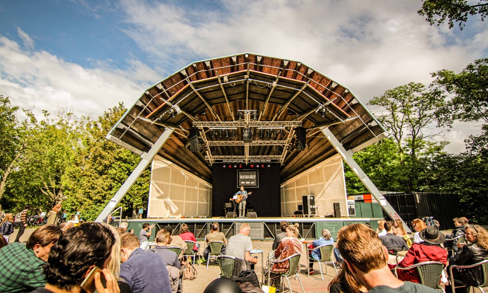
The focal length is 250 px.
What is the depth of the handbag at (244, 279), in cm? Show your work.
Edge pixels: (232, 278), (259, 281)
True size ~ 31.3 cm
Apparent size = sqrt((259 - 232)**2 + (281 - 278)**2) = 27 px
Distance from the camera = focal length * true size / apparent size = 250 * 31.3 / 27 = 289.8 cm
